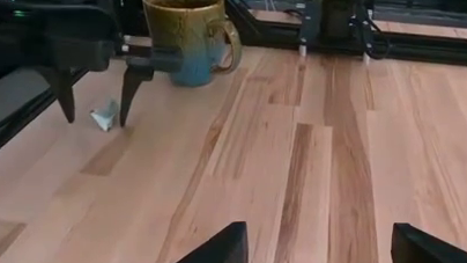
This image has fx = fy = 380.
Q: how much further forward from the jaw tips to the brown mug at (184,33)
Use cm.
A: 37.9
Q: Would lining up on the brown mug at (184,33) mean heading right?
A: Nope.
